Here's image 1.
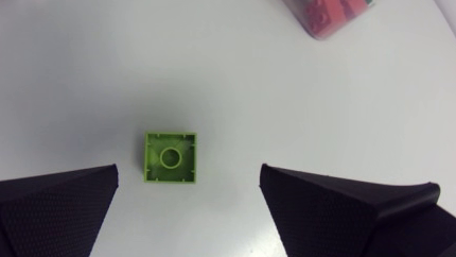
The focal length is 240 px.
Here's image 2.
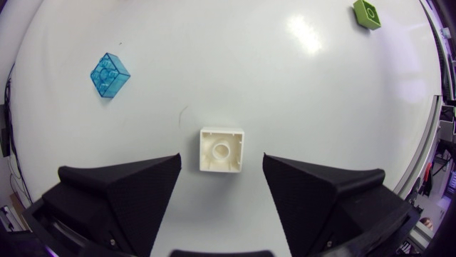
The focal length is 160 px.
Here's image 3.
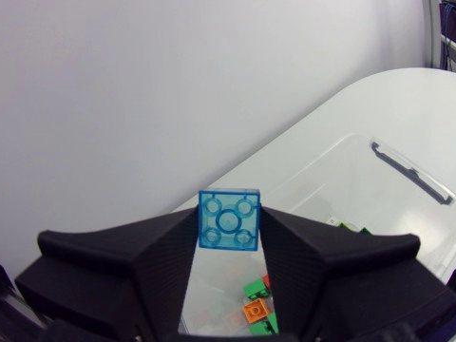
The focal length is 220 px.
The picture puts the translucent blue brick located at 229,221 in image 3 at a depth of 10.2 cm.
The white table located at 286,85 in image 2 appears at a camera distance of 13.3 cm.
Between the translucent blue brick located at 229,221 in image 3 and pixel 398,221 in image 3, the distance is 34.7 cm.
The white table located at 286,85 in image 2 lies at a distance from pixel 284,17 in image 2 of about 6.8 cm.
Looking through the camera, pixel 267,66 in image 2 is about 13.2 cm away.
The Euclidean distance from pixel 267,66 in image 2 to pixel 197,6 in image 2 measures 8.9 cm.
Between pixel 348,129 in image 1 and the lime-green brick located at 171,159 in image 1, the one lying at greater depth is pixel 348,129 in image 1.
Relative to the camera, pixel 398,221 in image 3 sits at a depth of 27.8 cm.
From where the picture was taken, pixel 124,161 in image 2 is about 14.5 cm away.
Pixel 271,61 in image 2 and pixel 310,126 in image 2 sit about 7.0 cm from each other.
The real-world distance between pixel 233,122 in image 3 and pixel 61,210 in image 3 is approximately 46.2 cm.
